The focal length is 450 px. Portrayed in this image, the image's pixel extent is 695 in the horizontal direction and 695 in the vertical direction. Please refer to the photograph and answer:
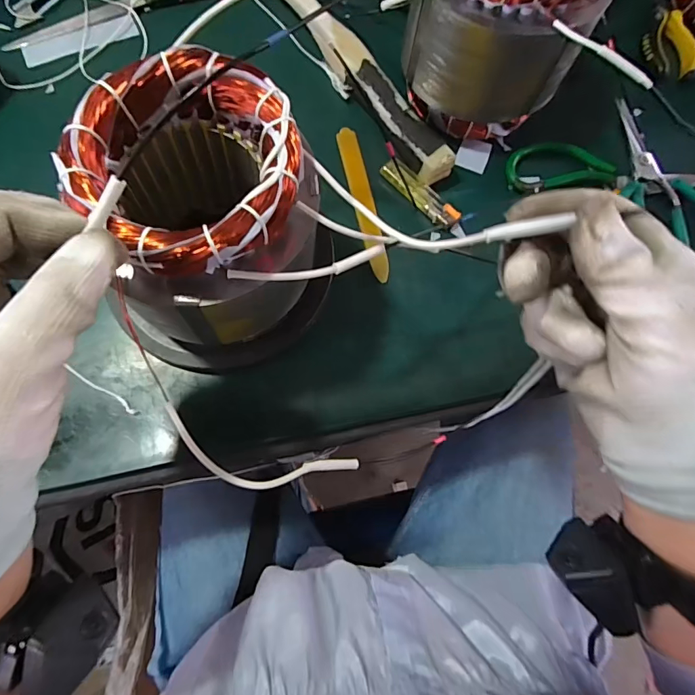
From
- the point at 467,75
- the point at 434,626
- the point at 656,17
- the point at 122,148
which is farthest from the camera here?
the point at 656,17

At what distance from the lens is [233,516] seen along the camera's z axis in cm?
54.6

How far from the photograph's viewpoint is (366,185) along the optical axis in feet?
1.382

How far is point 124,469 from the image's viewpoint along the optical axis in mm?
349

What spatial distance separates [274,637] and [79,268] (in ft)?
0.862

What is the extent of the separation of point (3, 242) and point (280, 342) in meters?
0.234

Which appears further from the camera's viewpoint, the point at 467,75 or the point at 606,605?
the point at 467,75

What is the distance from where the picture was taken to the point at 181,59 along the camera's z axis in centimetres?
23.6

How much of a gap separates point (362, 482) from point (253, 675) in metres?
0.825

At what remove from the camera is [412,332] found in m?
0.390

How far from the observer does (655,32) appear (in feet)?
1.592

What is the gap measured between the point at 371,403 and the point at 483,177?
0.814ft

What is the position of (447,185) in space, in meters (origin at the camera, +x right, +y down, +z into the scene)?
(0.095, -0.160, 0.434)

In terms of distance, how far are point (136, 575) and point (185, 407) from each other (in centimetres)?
37.7

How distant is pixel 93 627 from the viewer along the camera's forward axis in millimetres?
203

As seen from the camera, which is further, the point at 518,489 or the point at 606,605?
the point at 518,489

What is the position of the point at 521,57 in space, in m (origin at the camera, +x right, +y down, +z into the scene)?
(0.139, -0.236, 0.358)

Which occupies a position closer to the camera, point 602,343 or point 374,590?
point 602,343

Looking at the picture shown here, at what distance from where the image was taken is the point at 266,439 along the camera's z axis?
1.213ft

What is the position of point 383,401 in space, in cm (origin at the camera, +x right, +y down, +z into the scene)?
(2.6, 4.1, 37.2)

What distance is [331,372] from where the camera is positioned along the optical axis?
374 mm

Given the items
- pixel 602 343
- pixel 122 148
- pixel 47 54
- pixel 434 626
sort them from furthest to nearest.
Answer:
pixel 47 54 > pixel 434 626 > pixel 122 148 > pixel 602 343

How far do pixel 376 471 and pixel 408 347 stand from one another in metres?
0.758
